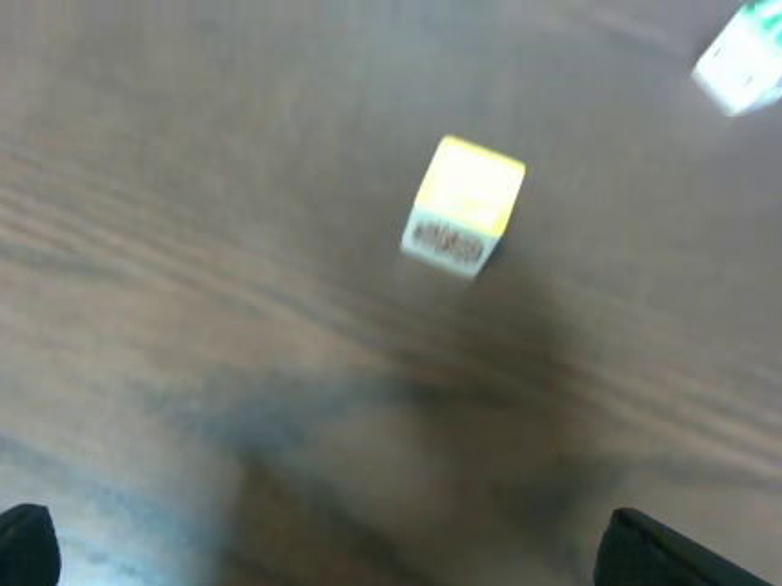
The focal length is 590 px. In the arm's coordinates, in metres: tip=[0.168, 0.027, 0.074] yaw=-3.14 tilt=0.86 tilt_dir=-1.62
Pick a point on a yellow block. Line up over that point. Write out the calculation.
Yellow block: at (473, 179)
Spot straight below the gripper: (300, 557)
Error right in the picture ≈ 0.052 m
Error up in the picture ≈ 0.115 m
Picture right, in the arm's axes = (cos(yaw), sin(yaw)) = (cos(-3.14), sin(-3.14)) = (-1.000, -0.002)
Picture up, in the arm's axes = (-sin(yaw), cos(yaw)) = (0.002, -1.000)
Move = error right × picture right + error up × picture up = 0.052 × (-1.000, -0.002) + 0.115 × (0.002, -1.000) = (-0.052, -0.115) m
Goal = tip + move = (0.168, 0.027) + (-0.052, -0.115) = (0.116, -0.088) m
Length of the move = √((-0.052)² + (-0.115)²) = 0.126 m
Lined up to begin with (within 0.02 m)? 0.126 ≥ 0.02, so no
